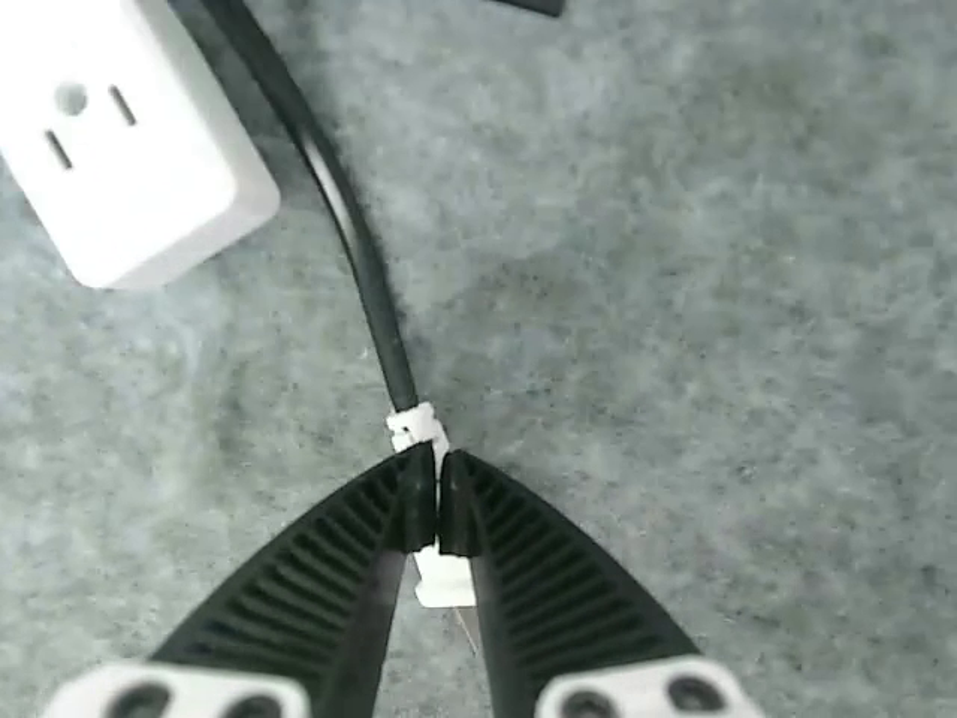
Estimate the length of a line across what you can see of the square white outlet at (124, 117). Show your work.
Physical size ≈ 3.4 cm
Opposite edges: (17, 180), (210, 68)
Apparent size = sqrt((210 - 17)^2 + (180 - 68)^2) = 223 px
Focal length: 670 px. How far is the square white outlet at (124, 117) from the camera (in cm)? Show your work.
Distance from the camera = focal length * physical size / apparent size = 670 * 3.4 / 223 = 10.2 cm
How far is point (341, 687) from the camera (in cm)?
8.0
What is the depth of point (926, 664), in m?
0.147
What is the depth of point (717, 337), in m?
0.128
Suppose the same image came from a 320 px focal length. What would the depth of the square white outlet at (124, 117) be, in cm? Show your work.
Distance from the camera = focal length * physical size / apparent size = 320 * 3.4 / 223 = 4.9 cm
